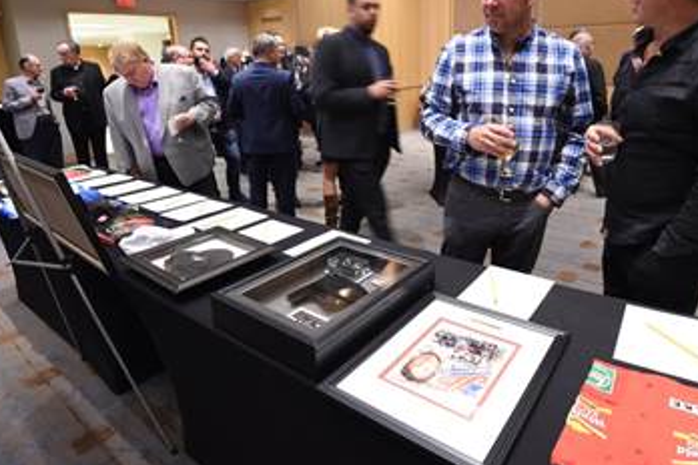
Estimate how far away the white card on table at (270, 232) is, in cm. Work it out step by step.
Edges: (238, 232), (303, 229)
True span ≈ 22.1 cm
Span in pixels = √((303 − 238)² + (232 − 229)²) = 65 px
Focal length ≈ 470 px
Depth = focal length × true span ÷ span in pixels = 470 × 22.1 ÷ 65 = 159.8 cm
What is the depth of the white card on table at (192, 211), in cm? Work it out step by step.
Edges: (161, 215), (232, 204)
True span ≈ 28.1 cm
Span in pixels = √((232 − 161)² + (215 − 204)²) = 72 px
Depth = focal length × true span ÷ span in pixels = 470 × 28.1 ÷ 72 = 183.4 cm
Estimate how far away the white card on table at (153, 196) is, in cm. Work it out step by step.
Edges: (123, 202), (175, 189)
True span ≈ 24.0 cm
Span in pixels = √((175 − 123)² + (202 − 189)²) = 54 px
Depth = focal length × true span ÷ span in pixels = 470 × 24.0 ÷ 54 = 208.9 cm
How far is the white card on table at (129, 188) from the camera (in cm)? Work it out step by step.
Edges: (101, 194), (148, 182)
True span ≈ 23.3 cm
Span in pixels = √((148 − 101)² + (194 − 182)²) = 49 px
Depth = focal length × true span ÷ span in pixels = 470 × 23.3 ÷ 49 = 223.5 cm
